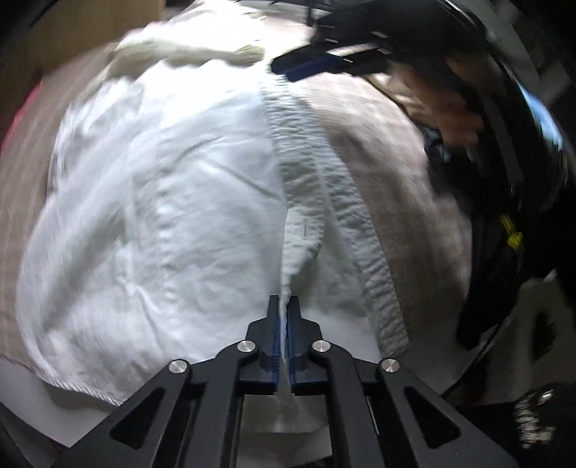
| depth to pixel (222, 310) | 4.6 inches. |
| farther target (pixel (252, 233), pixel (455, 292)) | Pixel (455, 292). |
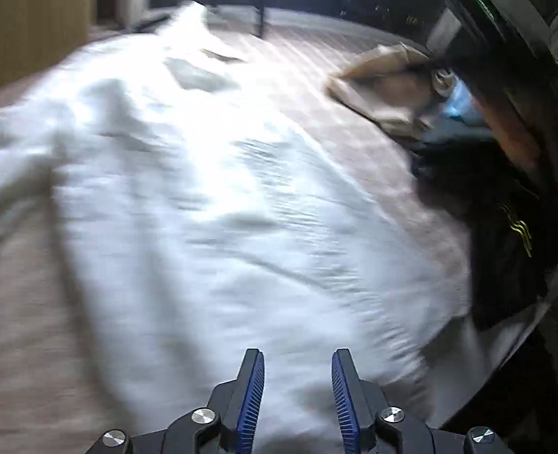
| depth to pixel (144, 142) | 9.4 inches. |
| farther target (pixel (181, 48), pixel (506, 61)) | Pixel (181, 48). |
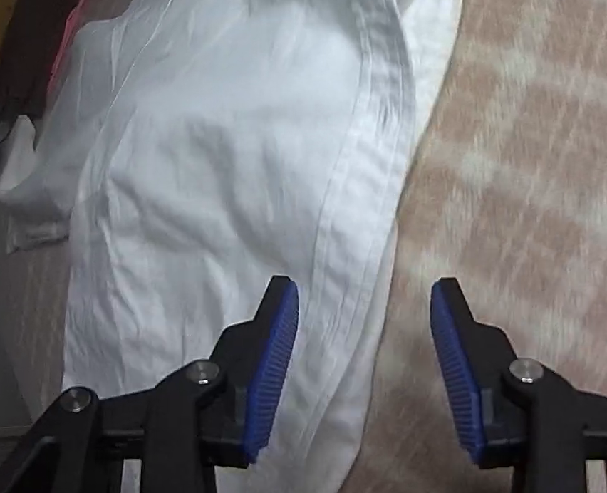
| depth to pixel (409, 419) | 6.4 inches. |
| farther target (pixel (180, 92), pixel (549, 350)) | Pixel (180, 92). |
